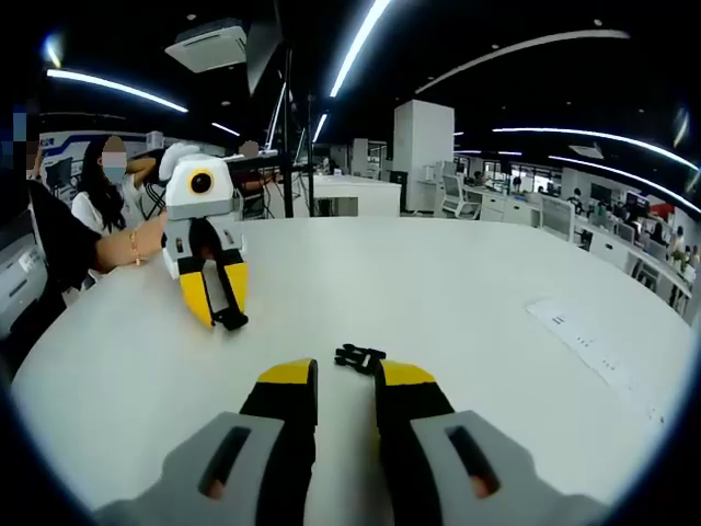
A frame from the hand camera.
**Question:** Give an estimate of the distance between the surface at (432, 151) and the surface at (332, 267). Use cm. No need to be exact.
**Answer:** roughly 499 cm

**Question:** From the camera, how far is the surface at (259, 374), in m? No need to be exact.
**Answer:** roughly 0.13 m

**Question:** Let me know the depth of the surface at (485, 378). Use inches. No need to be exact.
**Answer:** roughly 5 in

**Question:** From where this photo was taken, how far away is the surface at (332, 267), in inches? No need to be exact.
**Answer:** roughly 11 in

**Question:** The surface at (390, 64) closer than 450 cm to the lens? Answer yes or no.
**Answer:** yes

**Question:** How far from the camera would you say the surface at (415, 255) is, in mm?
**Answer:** roughly 330 mm

